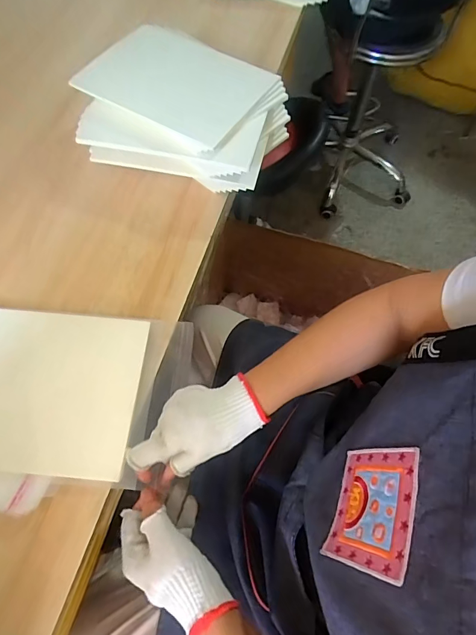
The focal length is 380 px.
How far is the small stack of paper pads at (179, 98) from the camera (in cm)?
58.7
